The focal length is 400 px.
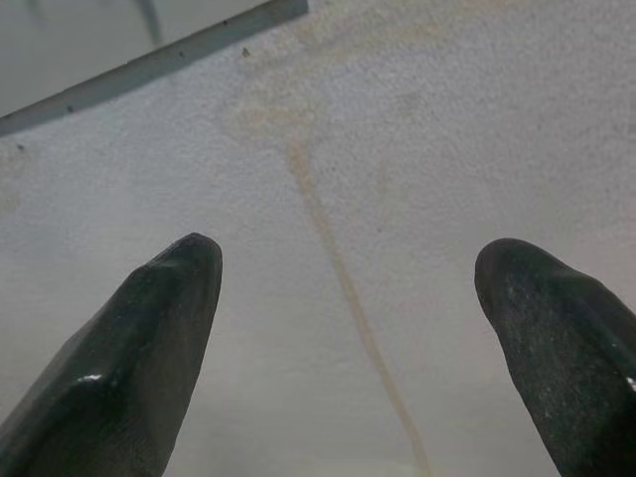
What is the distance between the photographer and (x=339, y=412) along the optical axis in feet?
1.060

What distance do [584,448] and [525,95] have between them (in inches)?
6.14

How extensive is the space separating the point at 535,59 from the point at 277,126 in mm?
122

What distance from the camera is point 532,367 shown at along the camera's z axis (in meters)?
0.078

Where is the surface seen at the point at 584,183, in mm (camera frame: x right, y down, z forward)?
(127, -26, 190)

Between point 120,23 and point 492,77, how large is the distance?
7.15 inches

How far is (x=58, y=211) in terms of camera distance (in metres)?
0.285

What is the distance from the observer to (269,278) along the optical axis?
26.8 centimetres

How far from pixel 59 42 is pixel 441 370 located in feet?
0.992

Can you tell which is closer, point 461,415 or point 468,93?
point 468,93

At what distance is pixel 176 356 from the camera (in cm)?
7.1

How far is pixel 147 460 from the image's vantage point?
6.4cm

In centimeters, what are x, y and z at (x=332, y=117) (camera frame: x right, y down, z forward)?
(0.8, -6.0, 20.1)

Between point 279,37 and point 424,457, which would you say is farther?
point 424,457

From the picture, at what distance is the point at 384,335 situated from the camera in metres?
0.270

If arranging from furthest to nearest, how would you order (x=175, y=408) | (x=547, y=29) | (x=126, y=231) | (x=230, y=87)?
(x=126, y=231)
(x=230, y=87)
(x=547, y=29)
(x=175, y=408)

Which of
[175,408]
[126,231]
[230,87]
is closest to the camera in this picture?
[175,408]

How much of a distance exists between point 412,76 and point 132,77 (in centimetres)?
14.7

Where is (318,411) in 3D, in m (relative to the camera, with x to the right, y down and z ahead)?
(0.001, 0.142, 0.329)

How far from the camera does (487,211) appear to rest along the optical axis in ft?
0.680

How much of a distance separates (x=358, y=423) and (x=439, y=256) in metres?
0.173

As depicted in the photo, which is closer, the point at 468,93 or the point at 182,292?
the point at 182,292

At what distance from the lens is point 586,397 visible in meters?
0.063
